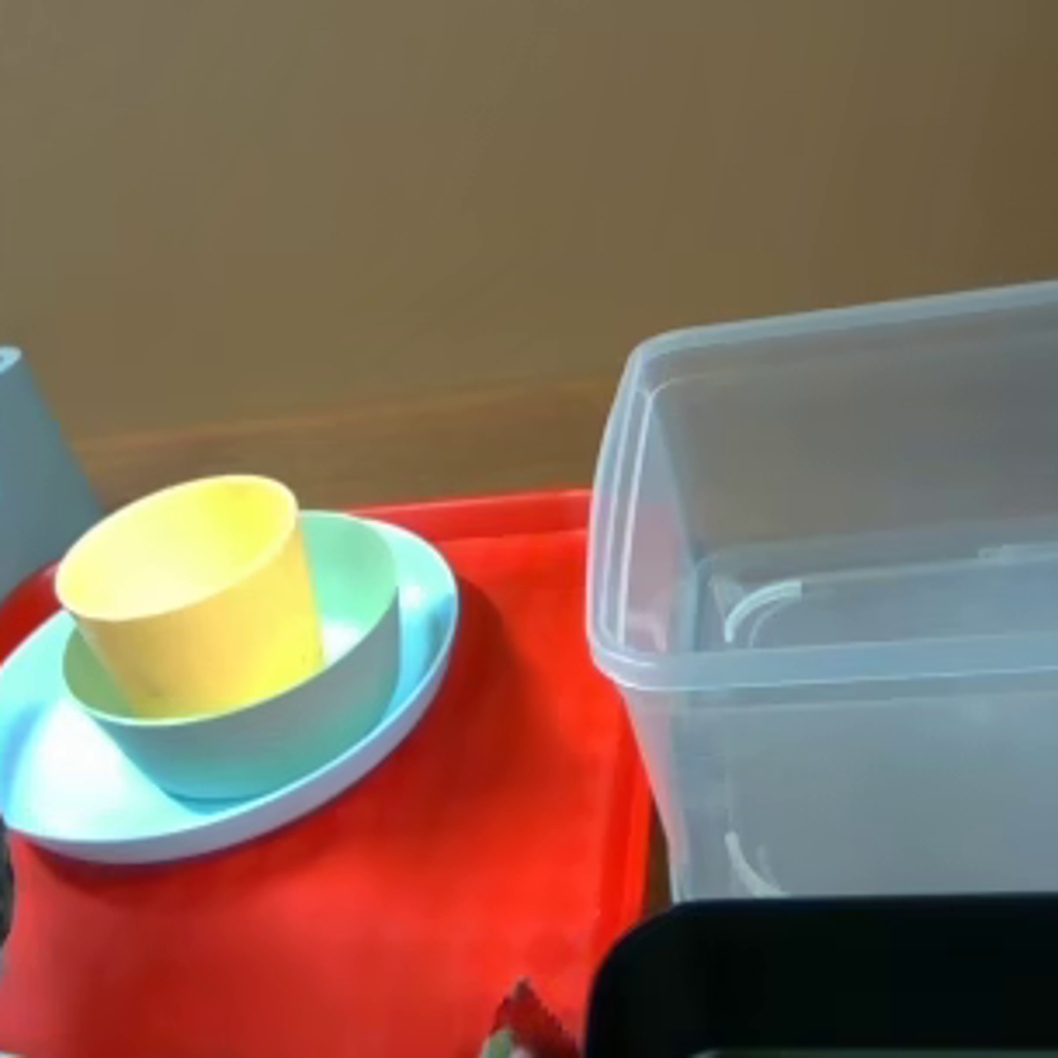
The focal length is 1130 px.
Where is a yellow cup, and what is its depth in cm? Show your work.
Pixel: (185, 577)
Endpoints: (83, 637), (307, 562)
Apparent size = √((307 − 83)² + (637 − 562)²) = 236 px
True size ≈ 6.8 cm
Distance = focal length × true size ÷ apparent size = 1130 × 6.8 ÷ 236 = 32.6 cm
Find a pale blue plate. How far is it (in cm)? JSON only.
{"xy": [84, 803], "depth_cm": 37.6}
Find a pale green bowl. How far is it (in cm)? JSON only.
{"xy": [254, 747], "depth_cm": 34.7}
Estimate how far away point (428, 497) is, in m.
0.548
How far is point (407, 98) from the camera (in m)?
0.584
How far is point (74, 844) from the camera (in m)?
0.344
